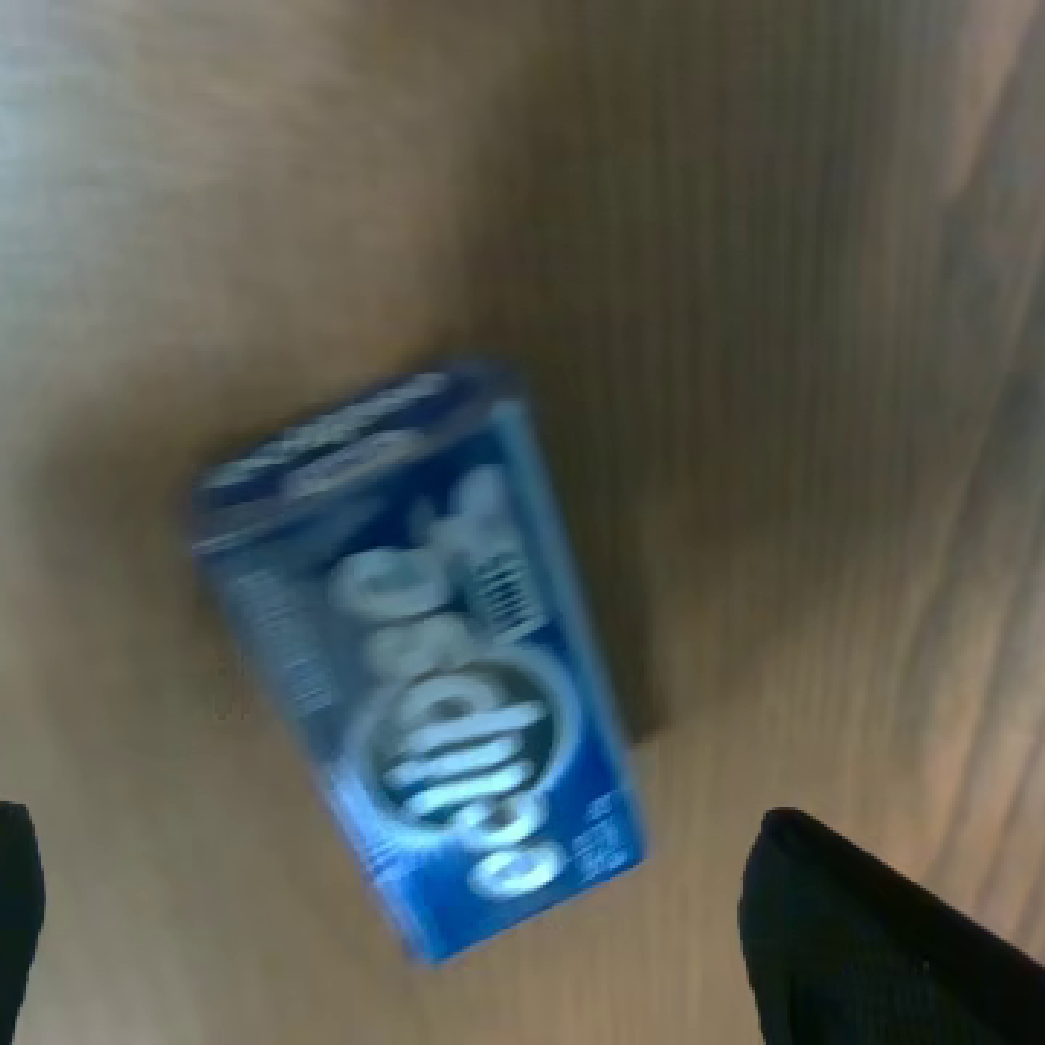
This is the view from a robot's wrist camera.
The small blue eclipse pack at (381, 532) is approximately four centimetres in width.
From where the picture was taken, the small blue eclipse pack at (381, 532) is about ten centimetres away.
